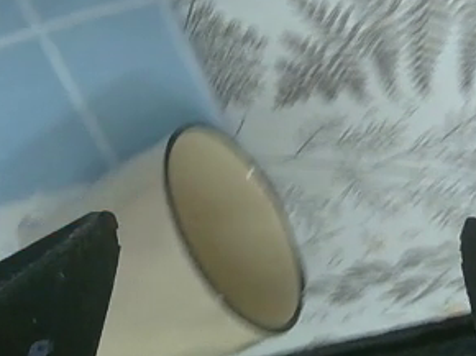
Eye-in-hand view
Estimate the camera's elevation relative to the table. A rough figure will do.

10 inches

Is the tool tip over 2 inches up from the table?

yes

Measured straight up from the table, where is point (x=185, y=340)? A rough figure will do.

4 inches

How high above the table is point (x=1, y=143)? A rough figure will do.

0 inches

